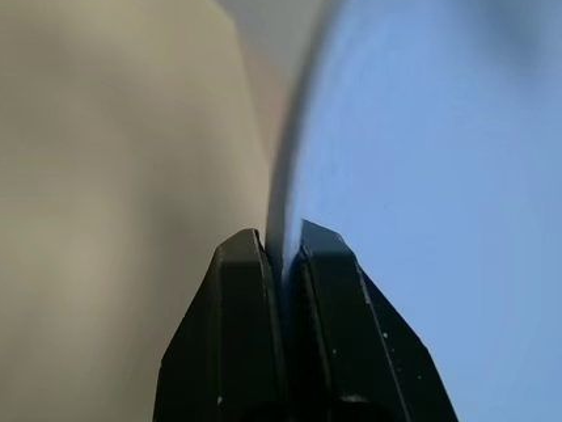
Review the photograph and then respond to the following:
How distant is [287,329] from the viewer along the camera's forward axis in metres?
0.077

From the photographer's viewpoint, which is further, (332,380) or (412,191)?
(412,191)

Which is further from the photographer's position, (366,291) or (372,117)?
(372,117)

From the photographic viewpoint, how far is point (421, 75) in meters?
0.129

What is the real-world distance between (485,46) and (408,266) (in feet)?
0.211

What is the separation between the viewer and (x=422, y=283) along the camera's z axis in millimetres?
127

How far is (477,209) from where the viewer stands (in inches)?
5.60

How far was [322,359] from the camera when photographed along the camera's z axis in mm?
65

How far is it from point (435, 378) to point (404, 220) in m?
0.062

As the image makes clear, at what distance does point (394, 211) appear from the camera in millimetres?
124

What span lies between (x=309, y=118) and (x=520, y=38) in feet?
0.324

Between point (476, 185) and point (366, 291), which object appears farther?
point (476, 185)

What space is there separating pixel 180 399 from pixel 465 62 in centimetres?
11.5

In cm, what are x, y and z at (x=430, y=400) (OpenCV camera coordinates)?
(1.8, 2.3, 6.4)

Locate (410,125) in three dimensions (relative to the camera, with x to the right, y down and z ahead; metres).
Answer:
(0.031, -0.020, 0.127)

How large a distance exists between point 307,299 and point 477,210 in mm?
86

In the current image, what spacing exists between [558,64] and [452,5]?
5.1 centimetres

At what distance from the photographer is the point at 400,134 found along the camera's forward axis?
0.125 meters

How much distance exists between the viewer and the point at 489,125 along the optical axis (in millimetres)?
147

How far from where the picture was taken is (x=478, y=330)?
139mm

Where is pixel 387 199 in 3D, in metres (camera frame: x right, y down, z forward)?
(0.024, -0.003, 0.122)
